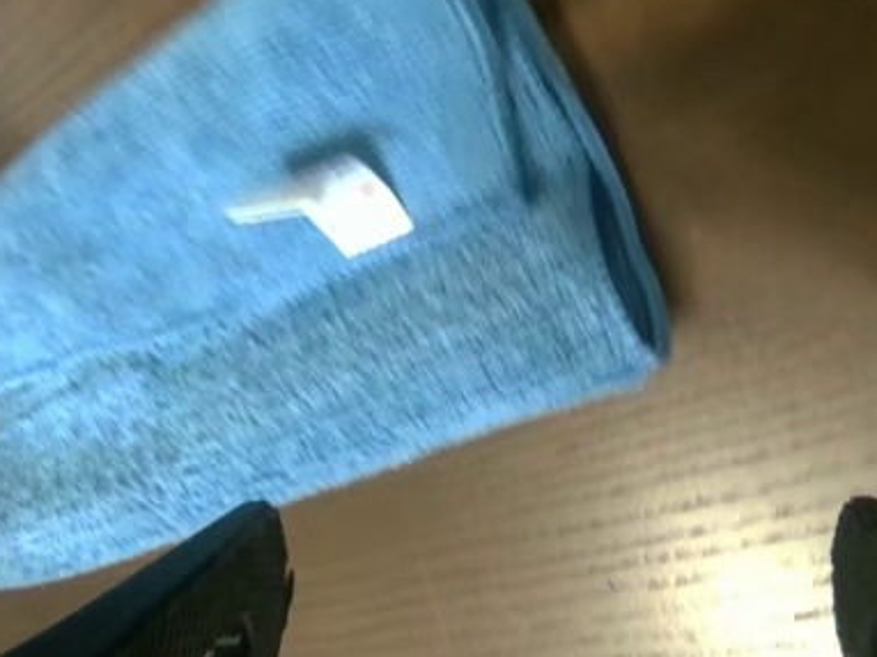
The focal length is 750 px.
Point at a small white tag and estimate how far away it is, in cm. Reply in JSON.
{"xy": [338, 196], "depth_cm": 15.6}
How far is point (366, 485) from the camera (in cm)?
18.8
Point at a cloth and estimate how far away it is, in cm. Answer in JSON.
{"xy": [145, 361], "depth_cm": 20.8}
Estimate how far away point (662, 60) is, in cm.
13.9
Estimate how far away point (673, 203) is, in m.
0.14
